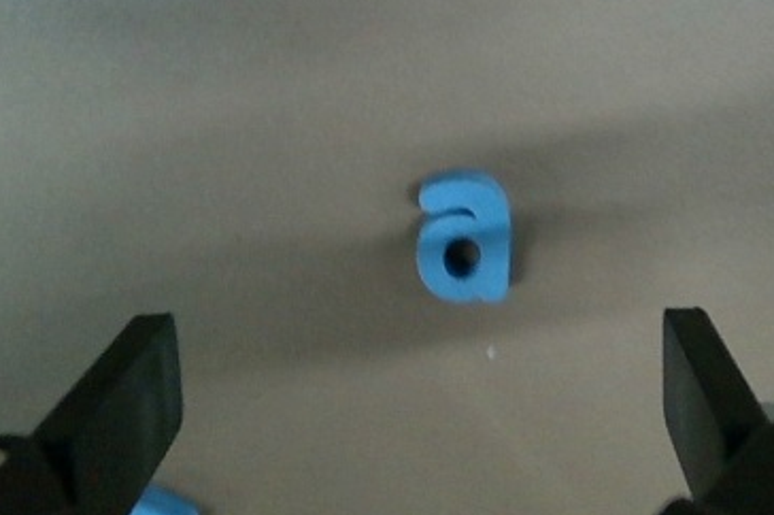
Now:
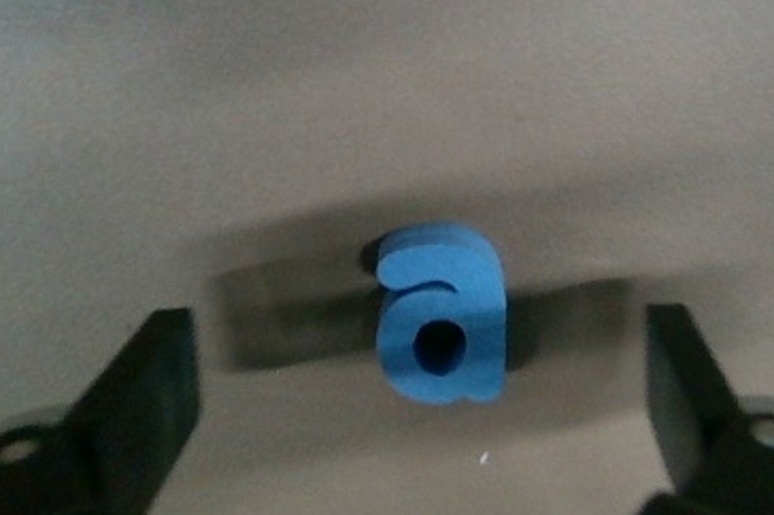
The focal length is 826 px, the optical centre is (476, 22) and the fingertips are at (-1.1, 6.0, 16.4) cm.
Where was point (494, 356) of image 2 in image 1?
[501, 266]
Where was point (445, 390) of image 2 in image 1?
[465, 292]
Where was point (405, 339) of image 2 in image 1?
[436, 252]
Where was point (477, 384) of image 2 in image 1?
[489, 287]
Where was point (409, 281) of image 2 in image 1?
[440, 208]
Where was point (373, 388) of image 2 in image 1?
[409, 285]
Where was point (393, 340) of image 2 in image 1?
[427, 253]
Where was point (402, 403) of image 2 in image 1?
[432, 300]
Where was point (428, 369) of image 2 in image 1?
[452, 275]
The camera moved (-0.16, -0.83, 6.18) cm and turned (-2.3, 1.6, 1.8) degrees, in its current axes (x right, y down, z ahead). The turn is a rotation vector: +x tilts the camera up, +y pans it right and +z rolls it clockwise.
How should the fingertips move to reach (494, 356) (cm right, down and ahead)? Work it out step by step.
Match in image 1: (501, 266)
Lens distortion: small
Without the rotation = (501, 266) rotated by (2.3, -1.6, -1.8) degrees = (485, 230)
Disparity in y = 230 - 356 = -126 px
Pixels from centre = 230 - 22 = 208 px
Depth = (focal length * move down - pixels from centre * move ahead) / disparity = (826 * (-0.83) - 208 * 6.18) / (-126) = (-685.58 - 1285.44) / (-126) = -1971.02 / (-126) = 15.6 cm
Right of the camera = (x - centre x) * depth / focal length = (494 - 476) * 15.6 / 826 = 0.3 cm
Down from the camera = (y - centre y) * depth / focal length = (356 - 22) * 15.6 / 826 = 6.3 cm
From the fingertips = (right, down, depth) - fingertips = (0.3, 6.3, 15.6) - (-1.1, 6.0, 16.4) = (1.4, 0.3, -0.8) cm
Between the fingers? yes
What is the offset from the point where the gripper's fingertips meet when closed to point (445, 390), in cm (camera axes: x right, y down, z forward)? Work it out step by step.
Match in image 1: (465, 292)
Lens distortion: small
Without the rotation = (465, 292) rotated by (2.3, -1.6, -1.8) degrees = (450, 256)
Disparity in y = 256 - 390 = -134 px
Pixels from centre = 256 - 22 = 234 px
Depth = (focal length * move down - pixels from centre * move ahead) / disparity = (826 * (-0.83) - 234 * 6.18) / (-134) = (-685.58 - 1446.12) / (-134) = -2131.7 / (-134) = 15.9 cm
Right of the camera = (x - centre x) * depth / focal length = (445 - 476) * 15.9 / 826 = -0.6 cm
Down from the camera = (y - centre y) * depth / focal length = (390 - 22) * 15.9 / 826 = 7.1 cm
From the fingertips = (right, down, depth) - fingertips = (-0.6, 7.1, 15.9) - (-1.1, 6.0, 16.4) = (0.5, 1.1, -0.5) cm
Between the fingers? maybe
